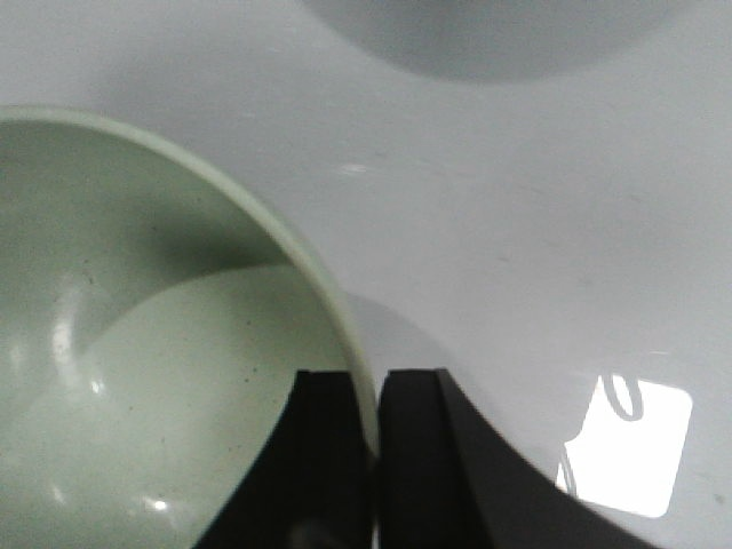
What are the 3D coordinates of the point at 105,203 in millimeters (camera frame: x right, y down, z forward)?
(-64, -15, 142)

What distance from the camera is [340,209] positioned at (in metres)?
0.197

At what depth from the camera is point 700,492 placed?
17.5 centimetres

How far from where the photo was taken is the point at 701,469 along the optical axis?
0.573ft

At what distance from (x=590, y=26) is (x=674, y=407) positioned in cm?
11.9

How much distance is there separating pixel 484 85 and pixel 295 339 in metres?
0.099

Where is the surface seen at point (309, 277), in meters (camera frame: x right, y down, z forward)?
(-0.016, 0.005, 0.174)

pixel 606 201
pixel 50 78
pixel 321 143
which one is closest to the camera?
pixel 606 201

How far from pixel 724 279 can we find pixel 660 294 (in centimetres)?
1.8

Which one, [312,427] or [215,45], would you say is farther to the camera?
[215,45]

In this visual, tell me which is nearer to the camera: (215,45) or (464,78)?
(464,78)

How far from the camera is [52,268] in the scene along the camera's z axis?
0.486 feet

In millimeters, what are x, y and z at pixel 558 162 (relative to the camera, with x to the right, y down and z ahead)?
(61, -31, 176)

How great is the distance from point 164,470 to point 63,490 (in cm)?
2.5

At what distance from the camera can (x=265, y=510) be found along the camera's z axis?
2.89 inches

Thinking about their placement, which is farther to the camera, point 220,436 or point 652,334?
point 652,334

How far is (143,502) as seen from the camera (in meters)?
0.149

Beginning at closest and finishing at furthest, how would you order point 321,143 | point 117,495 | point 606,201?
point 117,495 → point 606,201 → point 321,143

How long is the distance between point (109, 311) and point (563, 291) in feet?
0.444

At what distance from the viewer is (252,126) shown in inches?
7.98

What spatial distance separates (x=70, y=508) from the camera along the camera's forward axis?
0.480 ft

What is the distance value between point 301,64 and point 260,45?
17 millimetres

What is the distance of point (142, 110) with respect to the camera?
214mm
